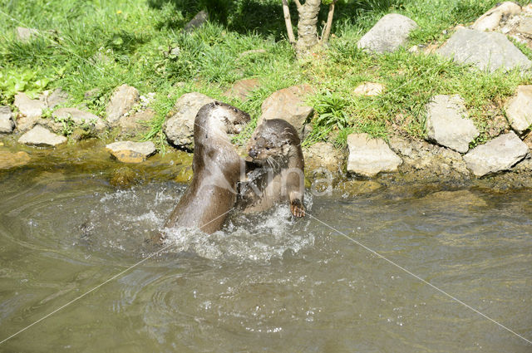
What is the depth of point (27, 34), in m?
7.504
